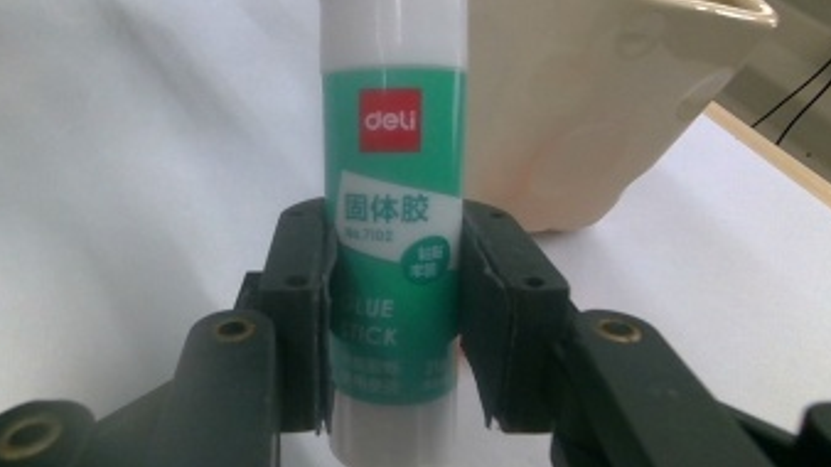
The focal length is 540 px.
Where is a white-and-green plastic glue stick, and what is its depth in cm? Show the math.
Pixel: (392, 163)
Endpoints: (325, 197), (460, 197)
Span in the image = 460 - 325 = 135 px
Real span: about 2.2 cm
Depth = focal length * real span / span in the image = 540 * 2.2 / 135 = 8.8 cm
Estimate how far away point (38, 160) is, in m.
0.19
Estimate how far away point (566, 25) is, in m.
0.16
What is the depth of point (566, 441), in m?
0.07
